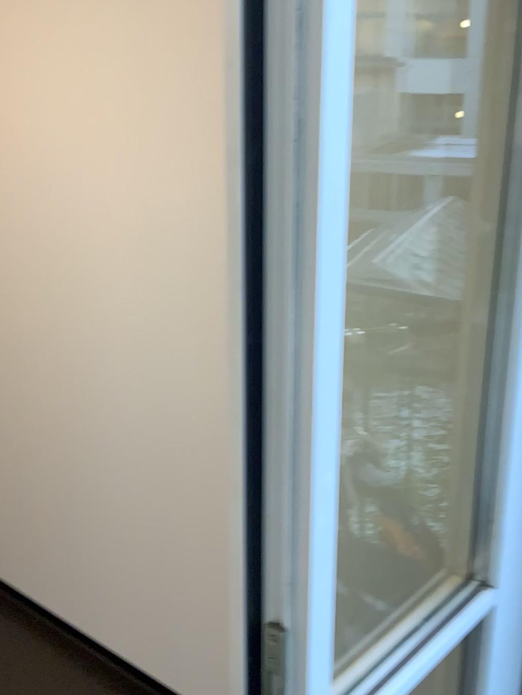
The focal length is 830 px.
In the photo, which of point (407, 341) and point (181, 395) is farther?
point (181, 395)

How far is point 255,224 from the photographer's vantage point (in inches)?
25.6

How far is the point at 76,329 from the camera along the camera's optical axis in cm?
205

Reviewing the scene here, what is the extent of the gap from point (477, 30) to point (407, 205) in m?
0.40

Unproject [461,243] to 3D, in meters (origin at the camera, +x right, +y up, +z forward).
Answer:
(0.28, 0.15, 1.15)

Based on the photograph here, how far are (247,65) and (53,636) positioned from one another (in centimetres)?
223

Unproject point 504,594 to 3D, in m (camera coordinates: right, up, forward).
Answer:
(0.35, -0.35, 1.18)

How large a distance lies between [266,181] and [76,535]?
1.83m

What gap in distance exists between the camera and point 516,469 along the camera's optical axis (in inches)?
44.2

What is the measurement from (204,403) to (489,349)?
2.88 feet

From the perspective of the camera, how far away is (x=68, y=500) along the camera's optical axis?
7.42ft

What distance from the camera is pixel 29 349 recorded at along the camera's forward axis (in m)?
2.20

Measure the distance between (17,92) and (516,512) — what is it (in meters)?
1.48

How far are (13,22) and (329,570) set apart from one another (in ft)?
5.20

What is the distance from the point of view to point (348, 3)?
627mm

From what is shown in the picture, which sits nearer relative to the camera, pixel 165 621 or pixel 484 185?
pixel 484 185

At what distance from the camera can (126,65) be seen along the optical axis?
5.59 ft

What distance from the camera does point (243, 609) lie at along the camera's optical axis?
0.78 metres

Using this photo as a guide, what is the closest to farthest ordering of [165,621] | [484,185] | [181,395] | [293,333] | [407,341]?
[293,333], [484,185], [407,341], [181,395], [165,621]

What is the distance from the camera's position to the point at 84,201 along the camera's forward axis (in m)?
1.91

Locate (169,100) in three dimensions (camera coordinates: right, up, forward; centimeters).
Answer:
(-18, 49, 165)

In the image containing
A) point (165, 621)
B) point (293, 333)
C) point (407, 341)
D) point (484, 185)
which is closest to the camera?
point (293, 333)

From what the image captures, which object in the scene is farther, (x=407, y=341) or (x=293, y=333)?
(x=407, y=341)
